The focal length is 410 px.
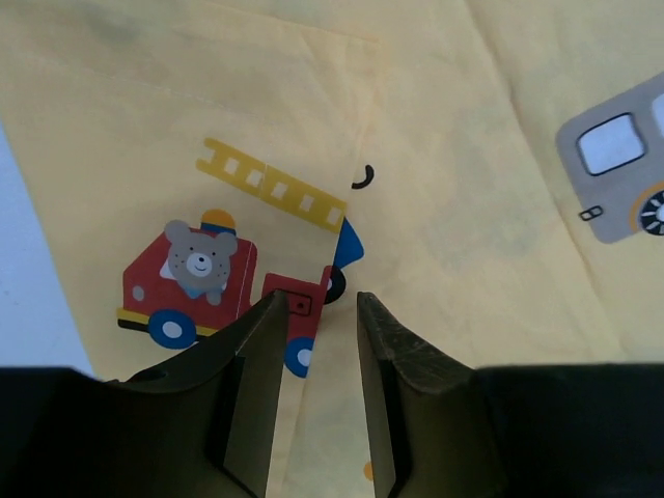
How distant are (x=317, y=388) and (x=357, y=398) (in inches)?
0.67

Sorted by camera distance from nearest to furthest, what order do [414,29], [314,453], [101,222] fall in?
[414,29] → [101,222] → [314,453]

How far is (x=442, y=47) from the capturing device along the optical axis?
131 millimetres

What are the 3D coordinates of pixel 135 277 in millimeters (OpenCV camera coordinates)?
(-79, 9, 159)

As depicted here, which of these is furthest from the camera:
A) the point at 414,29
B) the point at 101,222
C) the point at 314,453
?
the point at 314,453

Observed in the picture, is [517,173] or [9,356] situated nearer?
[517,173]

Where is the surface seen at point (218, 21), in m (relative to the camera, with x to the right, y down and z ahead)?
(-0.038, -0.077, 0.133)

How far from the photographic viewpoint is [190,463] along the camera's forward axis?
6.1 cm

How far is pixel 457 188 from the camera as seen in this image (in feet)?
0.47

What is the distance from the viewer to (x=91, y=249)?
0.16 m

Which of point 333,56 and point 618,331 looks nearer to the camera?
point 333,56

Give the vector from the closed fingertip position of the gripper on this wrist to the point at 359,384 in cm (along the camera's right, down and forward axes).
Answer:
(1.6, 3.7, 1.8)

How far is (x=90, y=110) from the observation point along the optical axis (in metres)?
0.14

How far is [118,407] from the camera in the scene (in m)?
0.04

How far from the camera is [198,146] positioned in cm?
14.4

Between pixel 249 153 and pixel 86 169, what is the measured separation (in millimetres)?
62

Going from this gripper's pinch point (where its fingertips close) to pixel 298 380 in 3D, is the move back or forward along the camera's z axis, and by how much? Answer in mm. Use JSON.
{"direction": "forward", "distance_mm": 19}

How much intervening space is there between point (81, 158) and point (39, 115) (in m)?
0.02

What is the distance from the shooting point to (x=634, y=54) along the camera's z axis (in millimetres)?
128

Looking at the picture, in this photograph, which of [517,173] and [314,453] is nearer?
[517,173]

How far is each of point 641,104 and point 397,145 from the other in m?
0.08

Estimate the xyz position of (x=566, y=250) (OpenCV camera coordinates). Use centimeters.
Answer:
(8.5, -0.2, 14.7)

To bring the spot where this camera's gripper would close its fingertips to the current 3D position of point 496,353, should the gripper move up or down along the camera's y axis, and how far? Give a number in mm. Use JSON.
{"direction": "down", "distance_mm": 23}

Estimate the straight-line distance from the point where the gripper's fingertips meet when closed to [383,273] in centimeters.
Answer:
2.6

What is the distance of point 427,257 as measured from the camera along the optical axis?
5.93 inches

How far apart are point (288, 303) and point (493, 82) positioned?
106 mm

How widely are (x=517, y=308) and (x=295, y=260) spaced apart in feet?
0.28
